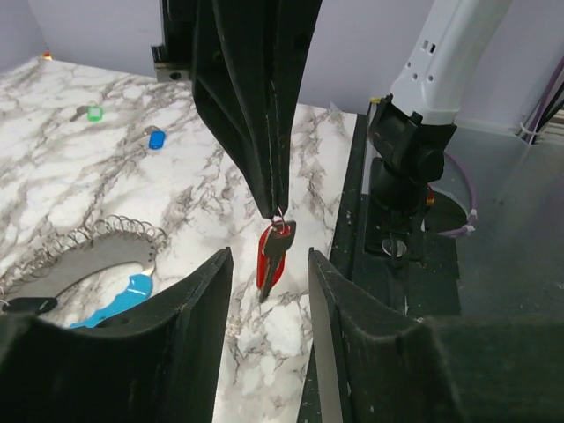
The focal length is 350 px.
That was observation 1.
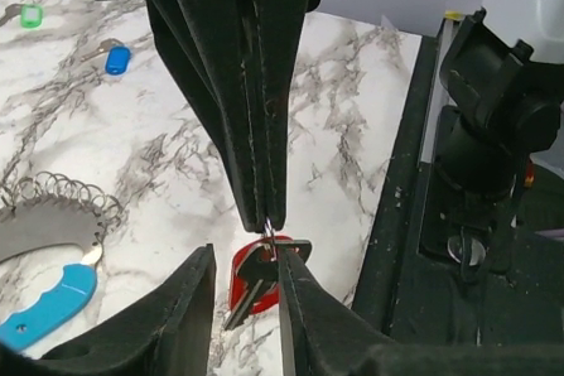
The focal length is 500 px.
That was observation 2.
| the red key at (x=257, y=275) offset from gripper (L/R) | right by 0.3 centimeters |
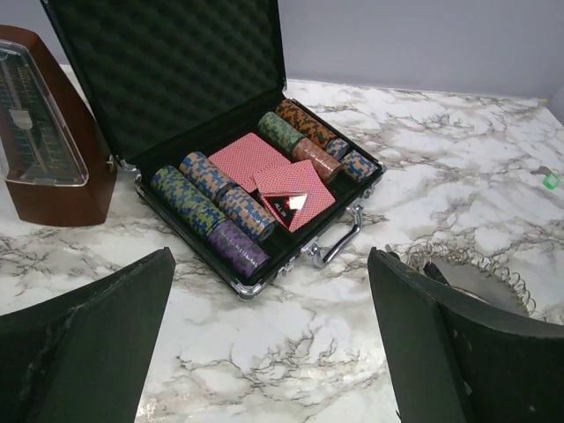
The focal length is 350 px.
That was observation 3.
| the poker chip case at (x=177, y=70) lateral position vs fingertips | left by 12.9 centimeters |
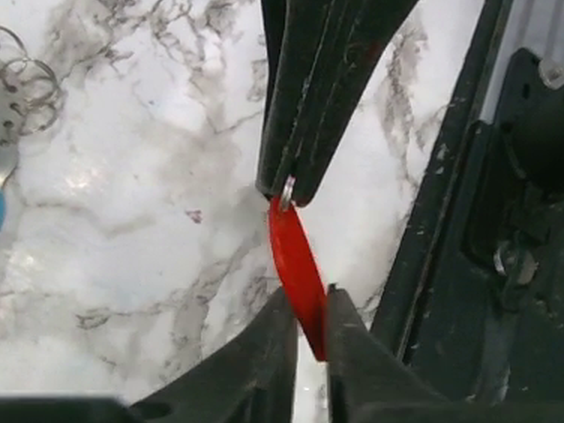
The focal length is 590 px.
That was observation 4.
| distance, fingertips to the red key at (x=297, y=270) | 1.9 centimeters |
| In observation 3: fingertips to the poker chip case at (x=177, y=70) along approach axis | 33.9 centimeters |
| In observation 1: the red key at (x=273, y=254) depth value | 19.0 centimeters |
